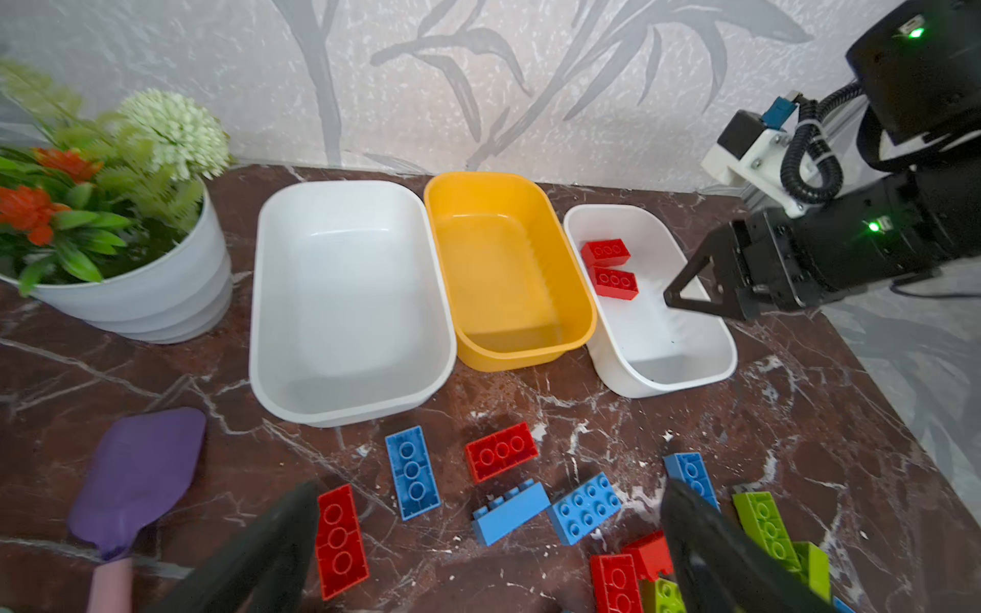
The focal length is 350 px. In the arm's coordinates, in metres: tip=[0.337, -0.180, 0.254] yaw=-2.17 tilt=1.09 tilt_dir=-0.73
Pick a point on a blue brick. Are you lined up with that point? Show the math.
Blue brick: pixel (412, 473)
Spot straight below the gripper: (415, 545)
Error right in the image: about -0.009 m
Error up in the image: about 0.049 m
Image right, in the arm's axes = (cos(yaw), sin(yaw)) = (cos(-2.17), sin(-2.17)) = (-0.564, -0.826)
Image up, in the arm's axes = (-sin(yaw), cos(yaw)) = (0.826, -0.564)
Move = error right * image right + error up * image up = -0.009 * (-0.564, -0.826) + 0.049 * (0.826, -0.564) = (0.046, -0.020) m
New position = tip + move = (0.337, -0.180) + (0.046, -0.020) = (0.383, -0.200) m
Distance to move = sqrt(0.046^2 + (-0.020)^2) = 0.050 m
Lined up (within 0.02 m)? 0.050 >= 0.02, so no
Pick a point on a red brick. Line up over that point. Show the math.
Red brick: pixel (340, 539)
Spot straight below the gripper: (415, 545)
Error right in the image: about -0.059 m
Error up in the image: about 0.003 m
Image right, in the arm's axes = (cos(yaw), sin(yaw)) = (cos(-2.17), sin(-2.17)) = (-0.564, -0.826)
Image up, in the arm's axes = (-sin(yaw), cos(yaw)) = (0.826, -0.564)
Move = error right * image right + error up * image up = -0.059 * (-0.564, -0.826) + 0.003 * (0.826, -0.564) = (0.036, 0.047) m
New position = tip + move = (0.337, -0.180) + (0.036, 0.047) = (0.373, -0.133) m
Distance to move = sqrt(0.036^2 + 0.047^2) = 0.059 m
Already lined up (within 0.02 m)? 0.059 >= 0.02, so no
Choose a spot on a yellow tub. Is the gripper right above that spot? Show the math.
Yellow tub: pixel (510, 185)
Spot straight below the gripper: (415, 545)
Error right in the image: about 0.079 m
Error up in the image: about 0.377 m
Image right, in the arm's axes = (cos(yaw), sin(yaw)) = (cos(-2.17), sin(-2.17)) = (-0.564, -0.826)
Image up, in the arm's axes = (-sin(yaw), cos(yaw)) = (0.826, -0.564)
Move = error right * image right + error up * image up = 0.079 * (-0.564, -0.826) + 0.377 * (0.826, -0.564) = (0.267, -0.278) m
New position = tip + move = (0.337, -0.180) + (0.267, -0.278) = (0.604, -0.458) m
Distance to move = sqrt(0.267^2 + (-0.278)^2) = 0.385 m
Lined up (within 0.02 m)? 0.385 >= 0.02, so no
